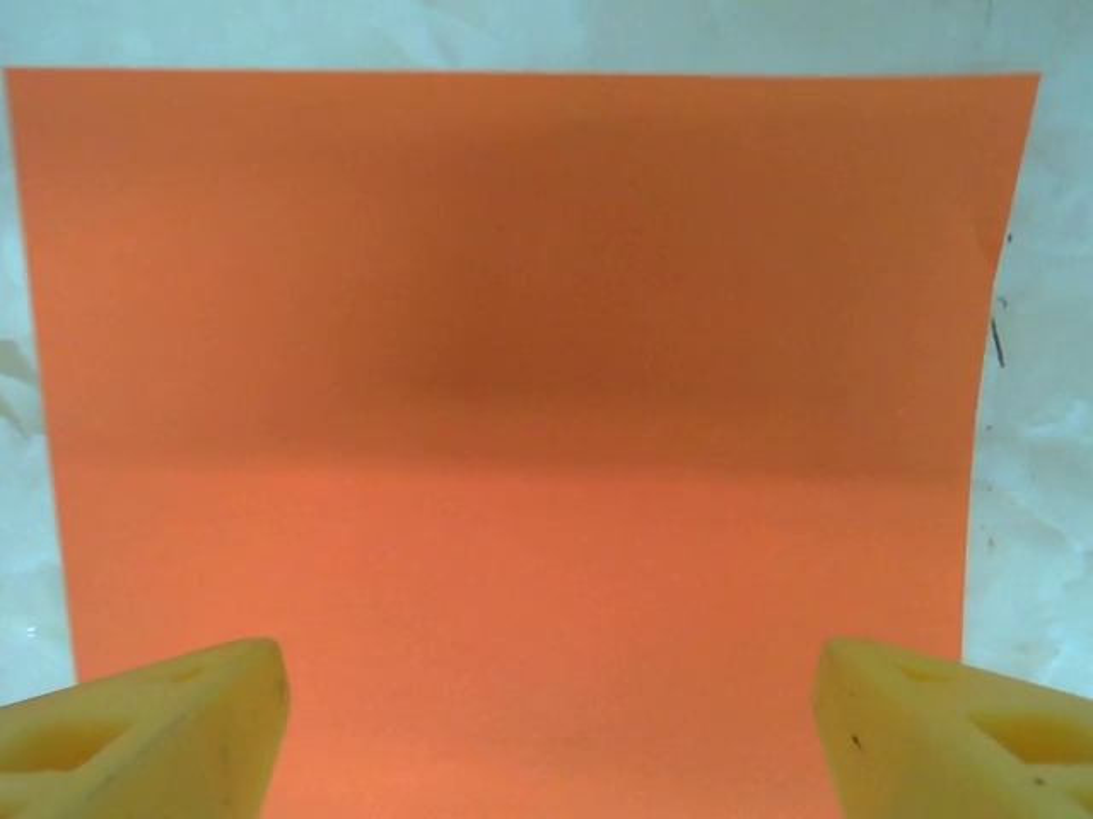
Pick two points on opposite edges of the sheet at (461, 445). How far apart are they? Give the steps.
Physical span ≈ 18.9 cm
Edge pixels: (48, 443), (972, 448)
Apparent span = sqrt((972 - 48)^2 + (448 - 443)^2) = 924 px
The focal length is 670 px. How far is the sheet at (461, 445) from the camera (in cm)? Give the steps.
Distance from the camera = focal length * physical span / apparent span = 670 * 18.9 / 924 = 13.7 cm
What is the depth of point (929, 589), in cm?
14.0
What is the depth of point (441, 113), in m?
0.12
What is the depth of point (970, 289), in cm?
12.8
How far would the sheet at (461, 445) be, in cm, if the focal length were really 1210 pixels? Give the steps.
Distance from the camera = focal length * physical span / apparent span = 1210 * 18.9 / 924 = 24.8 cm
